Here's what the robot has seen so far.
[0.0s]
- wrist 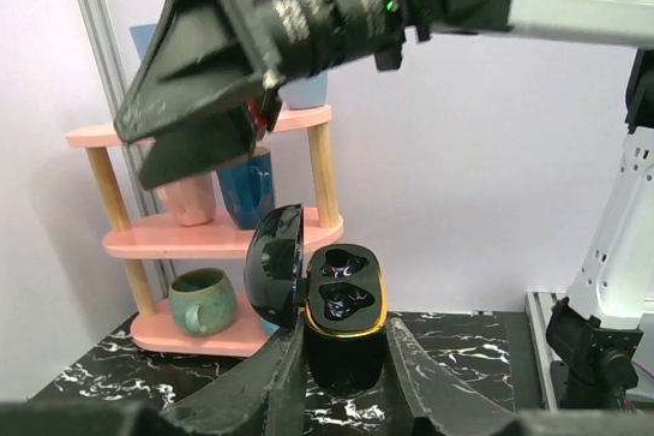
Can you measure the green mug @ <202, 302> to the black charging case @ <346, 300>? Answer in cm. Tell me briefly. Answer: 63.4 cm or so.
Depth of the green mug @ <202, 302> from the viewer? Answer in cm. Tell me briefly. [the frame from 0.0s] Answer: Estimated at 72.3 cm.
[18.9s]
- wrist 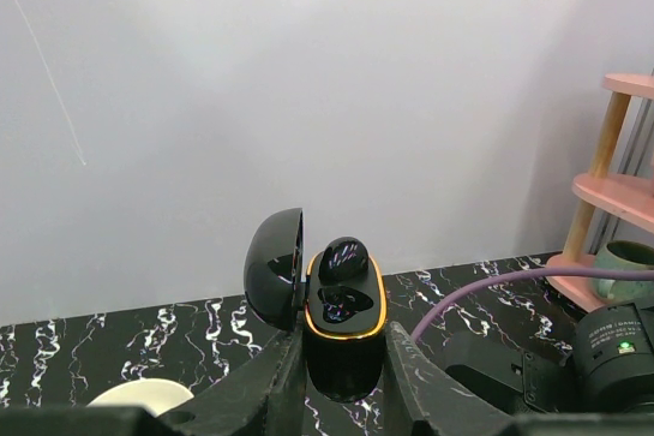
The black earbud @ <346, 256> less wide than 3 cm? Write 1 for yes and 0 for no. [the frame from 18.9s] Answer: 1
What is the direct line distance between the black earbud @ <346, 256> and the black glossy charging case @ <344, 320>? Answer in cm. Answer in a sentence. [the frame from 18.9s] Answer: I'd say 2.7 cm.
